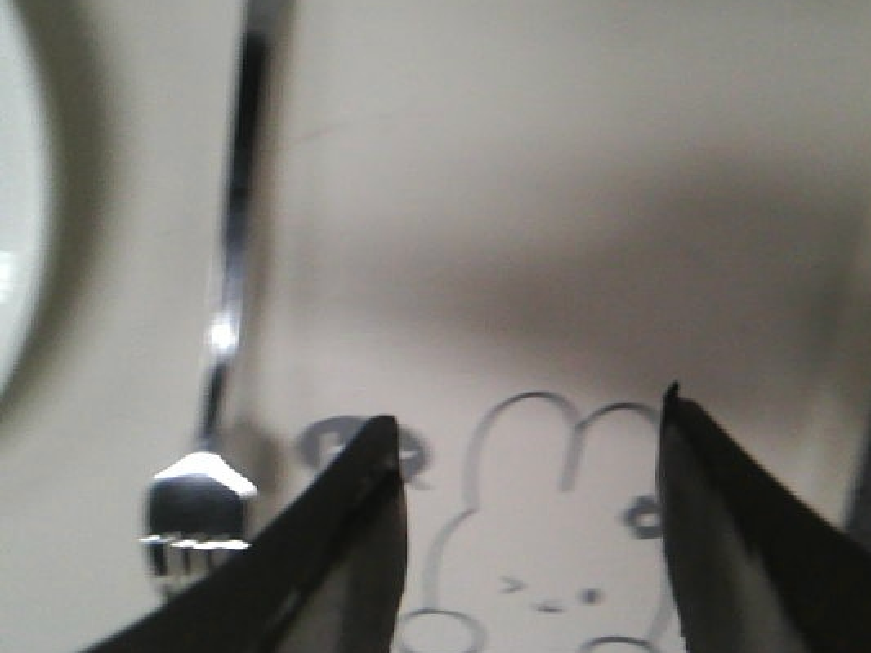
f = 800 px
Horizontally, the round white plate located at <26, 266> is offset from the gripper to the left.
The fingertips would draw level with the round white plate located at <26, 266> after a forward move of 6.7 cm.
